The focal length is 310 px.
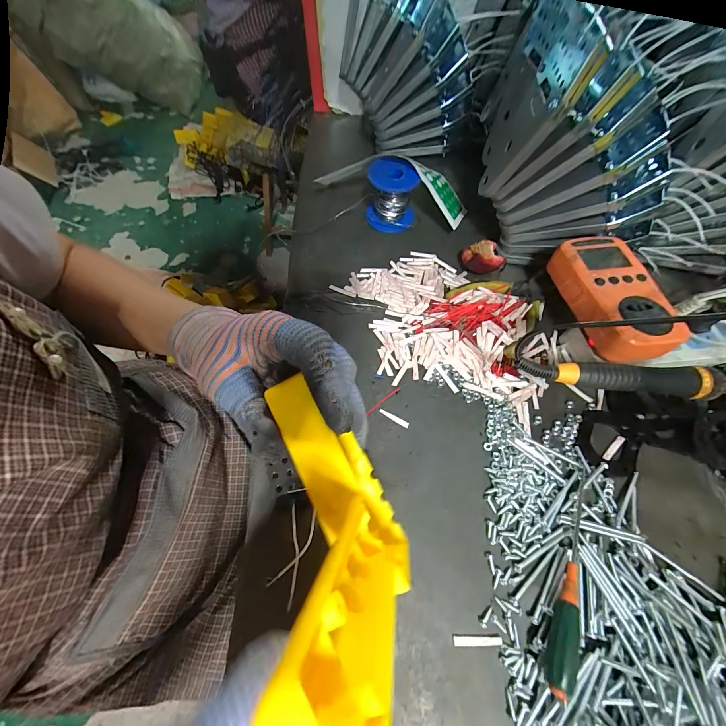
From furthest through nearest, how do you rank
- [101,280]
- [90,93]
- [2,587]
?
[90,93]
[101,280]
[2,587]

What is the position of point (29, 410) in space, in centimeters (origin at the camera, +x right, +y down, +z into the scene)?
(-17.5, 2.5, 16.2)

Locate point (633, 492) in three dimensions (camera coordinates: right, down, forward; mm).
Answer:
(226, 108, 259)

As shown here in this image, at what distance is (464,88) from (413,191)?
195 millimetres

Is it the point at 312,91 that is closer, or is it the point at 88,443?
the point at 88,443

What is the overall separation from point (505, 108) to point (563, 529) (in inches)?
16.78

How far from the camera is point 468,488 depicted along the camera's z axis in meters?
0.263

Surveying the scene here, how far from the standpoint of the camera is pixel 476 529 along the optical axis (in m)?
0.249

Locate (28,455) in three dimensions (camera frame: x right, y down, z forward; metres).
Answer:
(-0.168, 0.046, 0.156)

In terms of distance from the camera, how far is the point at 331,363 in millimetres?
150

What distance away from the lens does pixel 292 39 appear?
490mm

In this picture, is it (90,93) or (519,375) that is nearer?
(519,375)

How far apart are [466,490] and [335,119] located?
24.30 inches

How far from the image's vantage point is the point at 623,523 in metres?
0.249

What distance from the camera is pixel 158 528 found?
27.7 centimetres

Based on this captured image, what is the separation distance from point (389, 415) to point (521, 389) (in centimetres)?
13.0

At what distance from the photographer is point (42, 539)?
17.3 cm

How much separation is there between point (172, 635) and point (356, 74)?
0.699 metres

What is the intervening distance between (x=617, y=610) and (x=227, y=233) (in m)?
1.759

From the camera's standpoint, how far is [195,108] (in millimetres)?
1765

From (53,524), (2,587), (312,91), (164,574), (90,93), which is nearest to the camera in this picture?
(2,587)

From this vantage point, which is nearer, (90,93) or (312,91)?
(312,91)

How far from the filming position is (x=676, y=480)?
26.8 cm
